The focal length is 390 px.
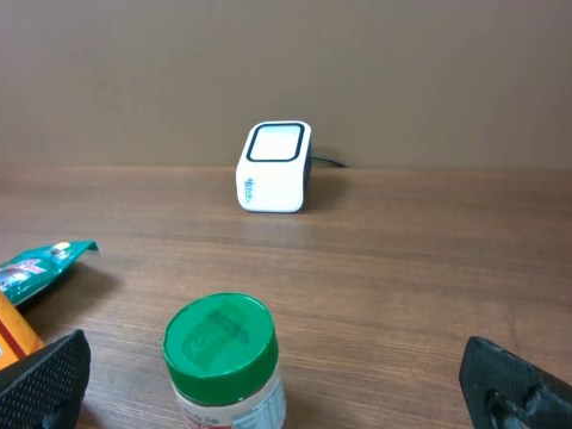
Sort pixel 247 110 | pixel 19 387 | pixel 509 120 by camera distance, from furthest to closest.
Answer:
pixel 247 110, pixel 509 120, pixel 19 387

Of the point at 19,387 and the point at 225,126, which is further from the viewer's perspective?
the point at 225,126

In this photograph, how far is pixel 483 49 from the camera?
506 mm

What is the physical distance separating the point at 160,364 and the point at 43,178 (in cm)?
58.6

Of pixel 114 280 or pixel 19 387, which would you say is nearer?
pixel 19 387

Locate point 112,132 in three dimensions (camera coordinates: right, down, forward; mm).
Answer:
(-325, -153, 713)

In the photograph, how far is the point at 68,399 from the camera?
0.085 meters

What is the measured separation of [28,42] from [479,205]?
30.47 inches

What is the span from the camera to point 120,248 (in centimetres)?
47.8

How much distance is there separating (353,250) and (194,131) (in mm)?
382

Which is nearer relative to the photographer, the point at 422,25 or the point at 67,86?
the point at 422,25

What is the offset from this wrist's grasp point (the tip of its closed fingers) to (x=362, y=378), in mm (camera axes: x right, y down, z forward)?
(60, 87, 193)

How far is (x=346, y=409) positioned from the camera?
267mm

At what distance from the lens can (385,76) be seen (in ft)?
1.810

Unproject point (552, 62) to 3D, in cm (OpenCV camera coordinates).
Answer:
(33.8, -19.3, 49.5)

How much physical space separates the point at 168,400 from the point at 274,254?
0.197 m

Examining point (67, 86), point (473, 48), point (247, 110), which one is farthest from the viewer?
point (67, 86)

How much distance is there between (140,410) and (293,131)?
0.395m

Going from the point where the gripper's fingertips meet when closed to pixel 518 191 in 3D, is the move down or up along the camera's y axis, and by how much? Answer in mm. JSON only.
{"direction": "up", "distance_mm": 65}

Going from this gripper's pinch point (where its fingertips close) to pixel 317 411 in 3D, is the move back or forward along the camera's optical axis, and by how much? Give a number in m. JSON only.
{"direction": "forward", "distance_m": 0.172}

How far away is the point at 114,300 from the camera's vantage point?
0.389m

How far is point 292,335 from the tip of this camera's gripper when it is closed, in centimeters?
24.5

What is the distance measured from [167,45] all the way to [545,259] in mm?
585

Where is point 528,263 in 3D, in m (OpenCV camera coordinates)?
(0.239, 0.049, 0.385)

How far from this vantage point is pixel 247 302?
0.794 feet

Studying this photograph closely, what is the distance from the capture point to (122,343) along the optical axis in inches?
13.23

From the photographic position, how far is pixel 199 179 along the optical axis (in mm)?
650
